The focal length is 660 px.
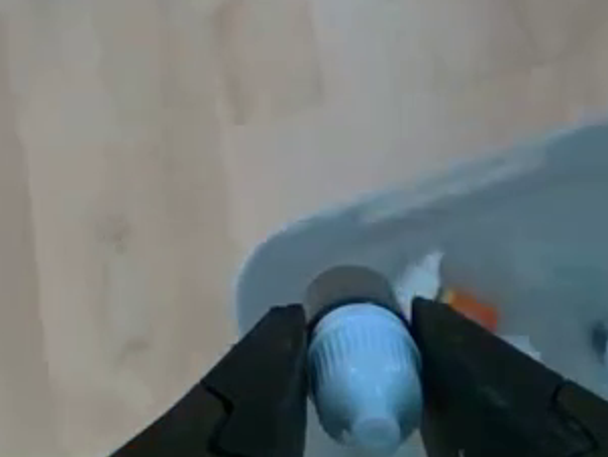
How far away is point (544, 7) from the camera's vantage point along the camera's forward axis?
0.24 m

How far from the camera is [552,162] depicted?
9.21 inches

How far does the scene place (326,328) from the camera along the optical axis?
95 mm

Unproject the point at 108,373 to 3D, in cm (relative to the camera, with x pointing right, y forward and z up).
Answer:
(-8.3, 27.6, -6.1)

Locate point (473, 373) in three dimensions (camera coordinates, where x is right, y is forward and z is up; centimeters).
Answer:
(2.0, 7.9, -1.7)

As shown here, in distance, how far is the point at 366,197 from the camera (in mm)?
253

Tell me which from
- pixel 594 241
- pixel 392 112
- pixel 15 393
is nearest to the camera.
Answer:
pixel 594 241

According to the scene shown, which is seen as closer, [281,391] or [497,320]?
[281,391]

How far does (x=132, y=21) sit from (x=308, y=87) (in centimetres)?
8.7

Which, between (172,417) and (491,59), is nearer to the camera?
(172,417)

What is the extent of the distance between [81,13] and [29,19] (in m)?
0.03

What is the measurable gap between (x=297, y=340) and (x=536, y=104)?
18.6 cm

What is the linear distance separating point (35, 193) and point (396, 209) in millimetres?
161

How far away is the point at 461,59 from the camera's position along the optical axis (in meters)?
0.25

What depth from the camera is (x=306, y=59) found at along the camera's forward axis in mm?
264

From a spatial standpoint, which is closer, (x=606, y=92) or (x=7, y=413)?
(x=606, y=92)

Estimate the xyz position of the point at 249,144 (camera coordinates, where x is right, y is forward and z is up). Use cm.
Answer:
(-2.2, 26.8, 3.4)

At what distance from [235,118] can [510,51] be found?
0.364 feet

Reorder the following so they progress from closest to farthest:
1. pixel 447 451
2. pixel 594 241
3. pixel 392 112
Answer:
1. pixel 447 451
2. pixel 594 241
3. pixel 392 112

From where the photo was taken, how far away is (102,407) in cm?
27.5

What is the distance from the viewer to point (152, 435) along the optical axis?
65 millimetres

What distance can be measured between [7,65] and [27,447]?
0.17m

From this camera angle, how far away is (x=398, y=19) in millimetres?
256
